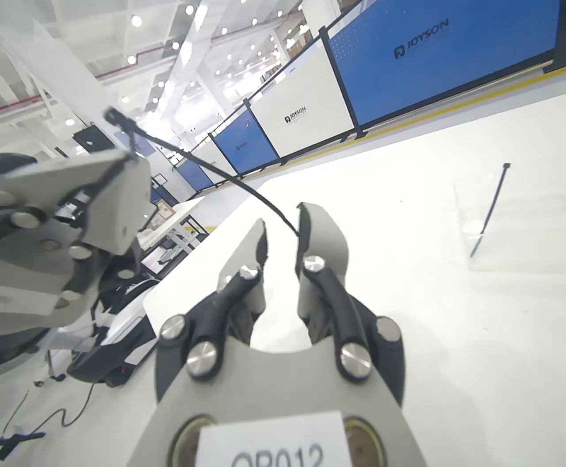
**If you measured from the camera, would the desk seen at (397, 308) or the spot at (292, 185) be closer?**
The desk seen at (397, 308).

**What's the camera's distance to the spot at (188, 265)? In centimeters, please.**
~53.8 centimetres.

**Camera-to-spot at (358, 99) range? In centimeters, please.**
~171.6 centimetres.

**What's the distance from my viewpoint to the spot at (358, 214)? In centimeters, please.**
~33.1 centimetres.

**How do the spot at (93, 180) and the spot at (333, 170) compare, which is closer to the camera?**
The spot at (93, 180).

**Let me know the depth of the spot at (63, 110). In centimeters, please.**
~295.5 centimetres.

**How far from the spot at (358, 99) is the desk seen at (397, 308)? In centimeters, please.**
~195.8 centimetres.

